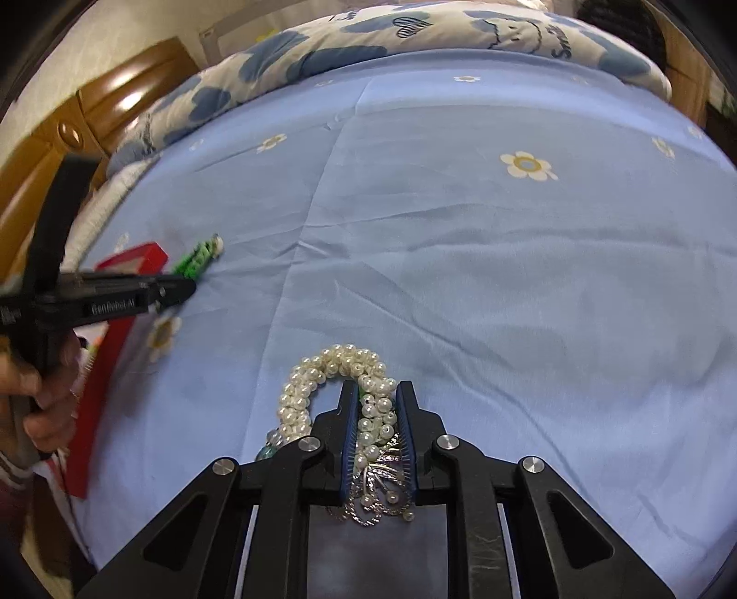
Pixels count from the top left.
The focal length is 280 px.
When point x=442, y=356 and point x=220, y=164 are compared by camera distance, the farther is point x=220, y=164.
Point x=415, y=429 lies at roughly 88 millimeters from the camera.
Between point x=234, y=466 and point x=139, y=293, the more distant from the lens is point x=139, y=293.
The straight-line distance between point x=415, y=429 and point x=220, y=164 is 462 millimeters.
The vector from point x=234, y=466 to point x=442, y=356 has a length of 104 millimeters.
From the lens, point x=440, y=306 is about 150 millimeters away.
